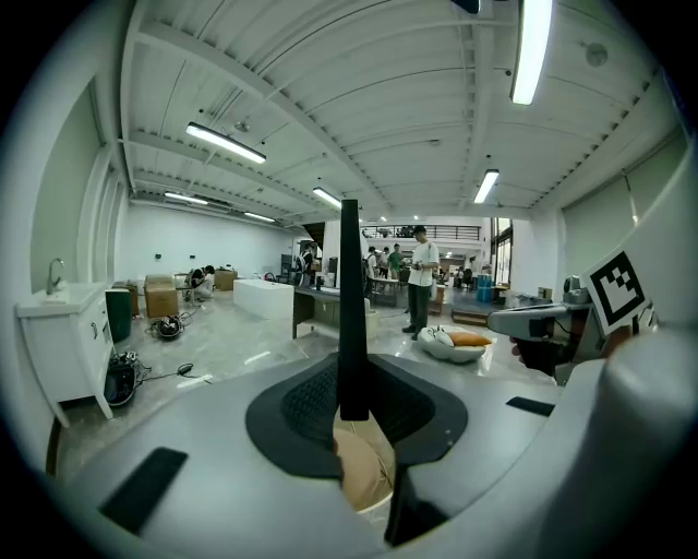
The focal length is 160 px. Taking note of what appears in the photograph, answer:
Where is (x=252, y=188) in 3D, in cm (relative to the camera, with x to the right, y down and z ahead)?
(-254.7, -224.1, 367.4)

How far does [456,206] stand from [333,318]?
4.220 meters

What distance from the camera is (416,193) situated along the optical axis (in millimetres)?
3603

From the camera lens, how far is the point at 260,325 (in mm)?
2515

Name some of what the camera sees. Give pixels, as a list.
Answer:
- thin dark vertical bar (349, 317)

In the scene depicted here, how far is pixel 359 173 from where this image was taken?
2.826 metres

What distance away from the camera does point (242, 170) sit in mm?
2646

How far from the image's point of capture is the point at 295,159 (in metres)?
2.561

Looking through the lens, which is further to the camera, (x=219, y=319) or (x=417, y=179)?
(x=417, y=179)

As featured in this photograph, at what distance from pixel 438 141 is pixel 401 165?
2.766 feet

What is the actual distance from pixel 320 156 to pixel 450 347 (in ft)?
11.379

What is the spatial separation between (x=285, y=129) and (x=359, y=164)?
1.408m

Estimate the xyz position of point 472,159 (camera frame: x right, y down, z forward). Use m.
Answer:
(1.853, -1.716, 1.839)

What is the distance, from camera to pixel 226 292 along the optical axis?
4.609 m

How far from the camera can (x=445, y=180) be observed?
280.0cm

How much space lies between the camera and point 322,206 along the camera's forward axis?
15.848 feet

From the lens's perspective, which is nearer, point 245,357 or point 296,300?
point 245,357

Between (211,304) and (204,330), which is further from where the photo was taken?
(211,304)
